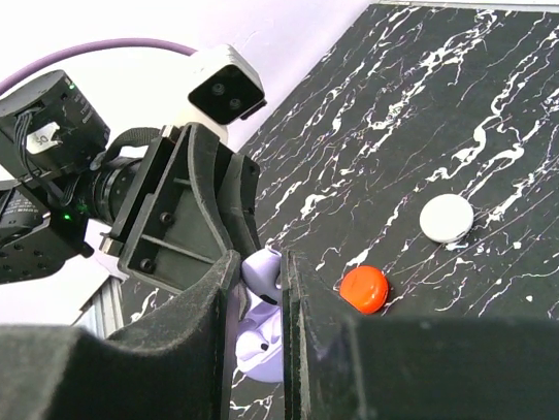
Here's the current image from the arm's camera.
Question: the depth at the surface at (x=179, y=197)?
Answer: ~24.9 centimetres

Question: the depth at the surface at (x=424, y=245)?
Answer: ~40.0 centimetres

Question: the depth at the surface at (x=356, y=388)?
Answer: ~3.2 centimetres

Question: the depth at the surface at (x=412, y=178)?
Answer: ~45.5 centimetres

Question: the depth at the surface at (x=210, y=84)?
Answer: ~26.4 centimetres

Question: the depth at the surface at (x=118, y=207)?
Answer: ~27.8 centimetres

